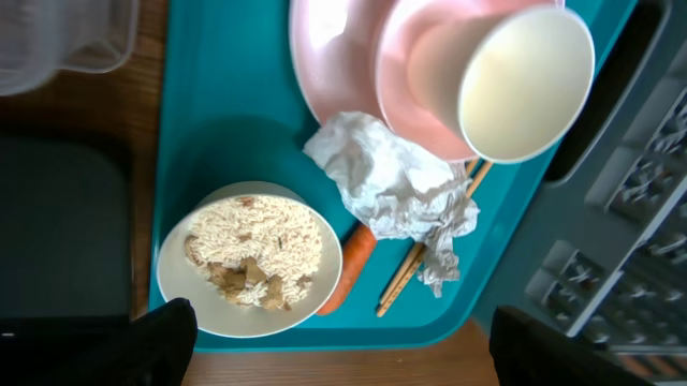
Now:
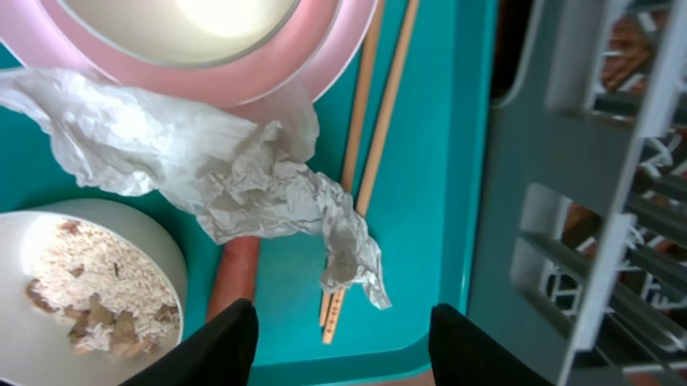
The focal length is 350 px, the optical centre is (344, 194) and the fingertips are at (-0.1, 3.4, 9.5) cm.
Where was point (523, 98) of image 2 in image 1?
[567, 188]
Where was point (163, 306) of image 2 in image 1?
[303, 275]
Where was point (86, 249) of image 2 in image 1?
[256, 221]
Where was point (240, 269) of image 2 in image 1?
[363, 257]
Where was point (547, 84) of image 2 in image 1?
[590, 187]
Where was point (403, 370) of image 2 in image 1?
[417, 341]
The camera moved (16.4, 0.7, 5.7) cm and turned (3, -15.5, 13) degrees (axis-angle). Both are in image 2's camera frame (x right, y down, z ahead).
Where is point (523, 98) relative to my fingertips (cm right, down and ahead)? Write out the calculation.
Match in image 1: (567, 188)
Lens distortion: small
Corrected for the turn = (567, 188) rotated by (-3, 15.5, -13) degrees = (723, 132)
Disparity in x = 723 - 523 = 200 px
Pixels from centre = 723 - 344 = 379 px
Depth = (focal length * move right - pixels from centre * move ahead) / disparity = (350 * 16.4 - 379 * 5.7) / 200 = (5740 - 2160.3) / 200 = 3579.7 / 200 = 17.9 cm
Right of the camera = (x - centre x) * depth / focal length = (523 - 344) * 17.9 / 350 = 9.2 cm
Down from the camera = (y - centre y) * depth / focal length = (98 - 194) * 17.9 / 350 = -4.9 cm
From the fingertips = (right, down, depth) - fingertips = (9.2, -4.9, 17.9) - (-0.1, 3.4, 9.5) = (9.3, -8.3, 8.4) cm
Between the fingers? no
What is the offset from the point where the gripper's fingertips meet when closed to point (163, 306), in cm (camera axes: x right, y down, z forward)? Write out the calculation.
Match in image 1: (303, 275)
Lens distortion: small
Corrected for the turn = (303, 275) rotated by (-3, 15.5, -13) degrees = (420, 292)
Disparity in x = 420 - 163 = 257 px
Pixels from centre = 420 - 344 = 76 px
Depth = (focal length * move right - pixels from centre * move ahead) / disparity = (350 * 16.4 - 76 * 5.7) / 257 = (5740 - 433.2) / 257 = 5306.8 / 257 = 20.6 cm
Right of the camera = (x - centre x) * depth / focal length = (163 - 344) * 20.6 / 350 = -10.7 cm
Down from the camera = (y - centre y) * depth / focal length = (306 - 194) * 20.6 / 350 = 6.6 cm
From the fingertips = (right, down, depth) - fingertips = (-10.7, 6.6, 20.6) - (-0.1, 3.4, 9.5) = (-10.6, 3.2, 11.1) cm
Between the fingers? no
